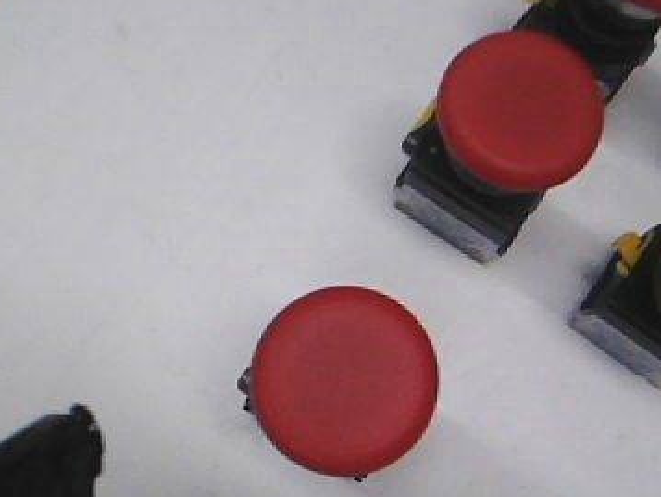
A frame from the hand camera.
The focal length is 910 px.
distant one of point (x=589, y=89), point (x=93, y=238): point (x=93, y=238)
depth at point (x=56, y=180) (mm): 267
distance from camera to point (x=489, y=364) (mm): 259
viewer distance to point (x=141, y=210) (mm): 266
